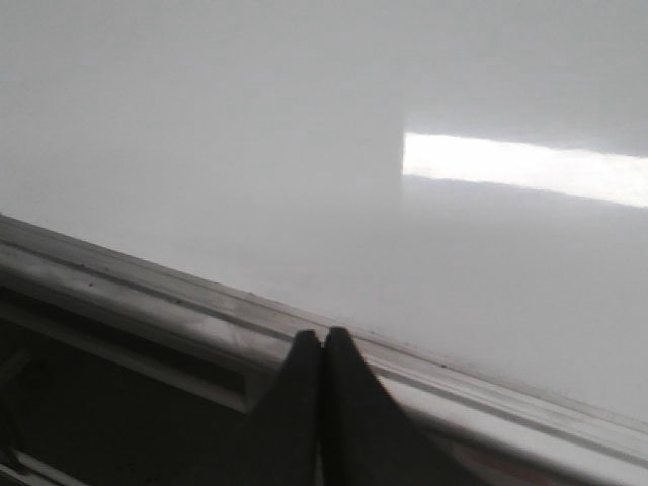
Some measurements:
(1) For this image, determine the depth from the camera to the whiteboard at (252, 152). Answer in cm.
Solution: 18.9 cm
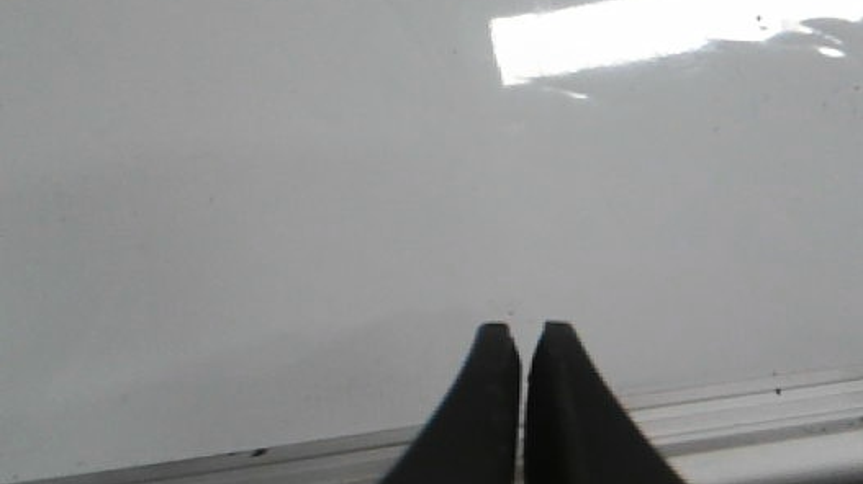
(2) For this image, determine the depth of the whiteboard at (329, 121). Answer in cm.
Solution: 16.3 cm
